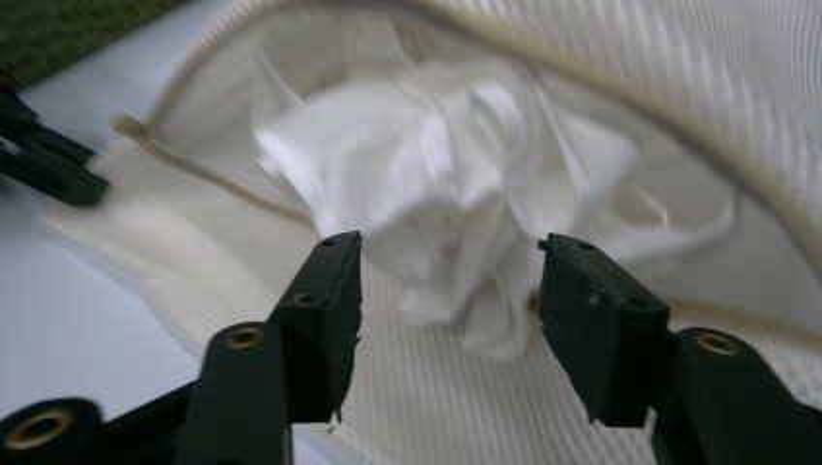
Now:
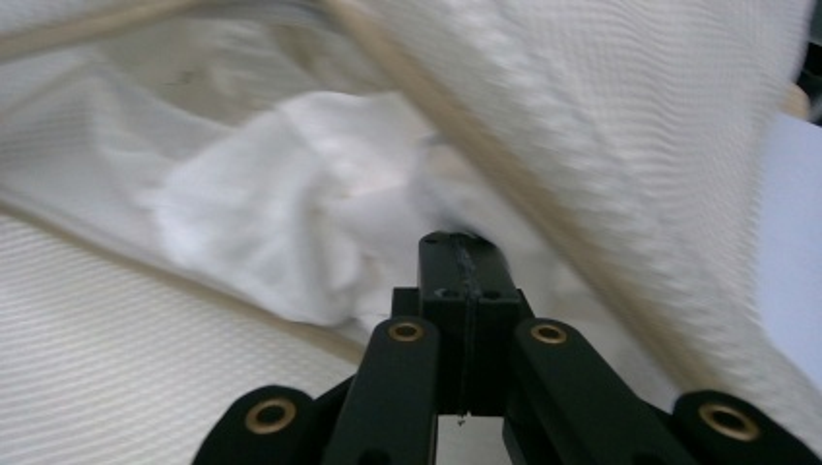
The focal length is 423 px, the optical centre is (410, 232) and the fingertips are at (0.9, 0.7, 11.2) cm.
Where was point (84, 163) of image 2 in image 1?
[250, 144]
